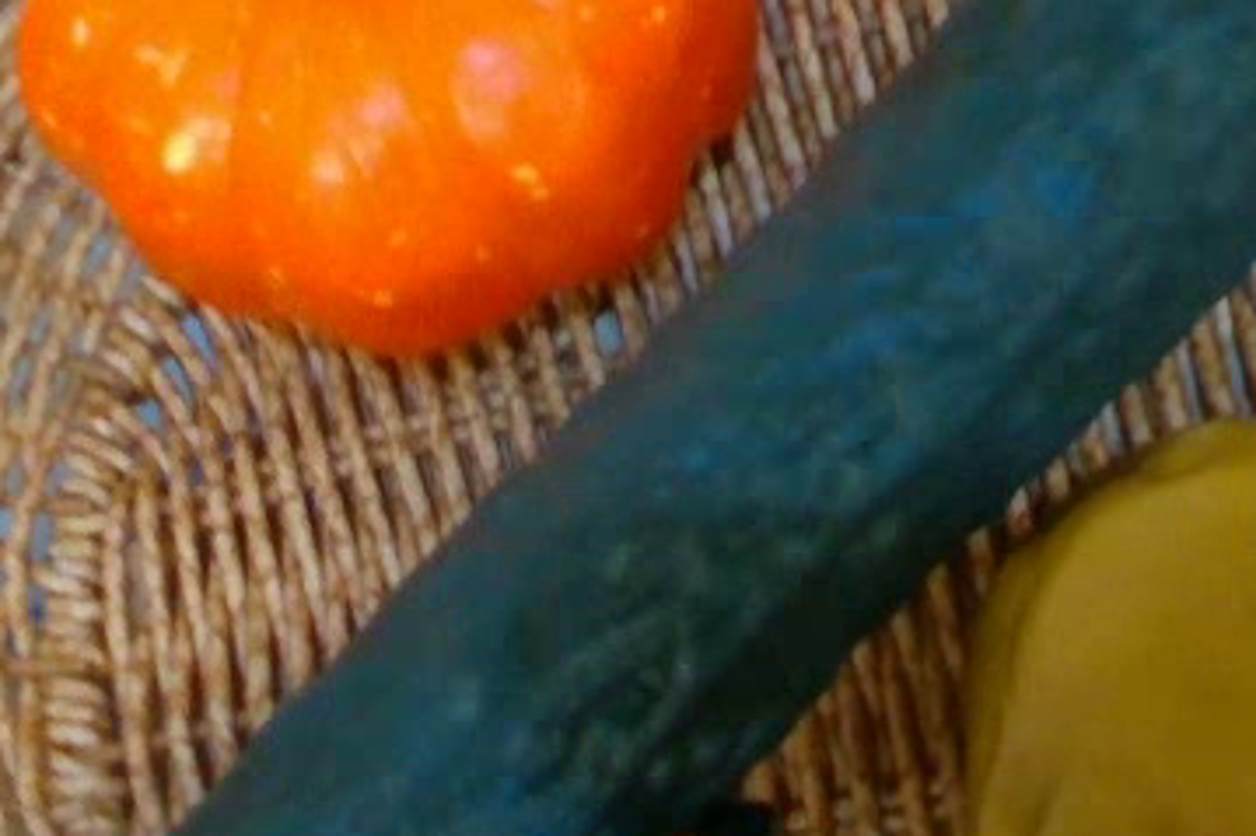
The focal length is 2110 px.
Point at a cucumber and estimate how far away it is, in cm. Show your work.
Pixel: (1156, 92)
Edges: (664, 331), (916, 584)
Span in pixels = sqrt((916 - 664)**2 + (584 - 331)**2) = 357 px
Physical span ~ 3.4 cm
Depth = focal length * physical span / span in pixels = 2110 * 3.4 / 357 = 20.1 cm
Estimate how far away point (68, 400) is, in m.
0.261
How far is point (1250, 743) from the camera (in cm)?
17.5
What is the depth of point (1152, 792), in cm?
17.5
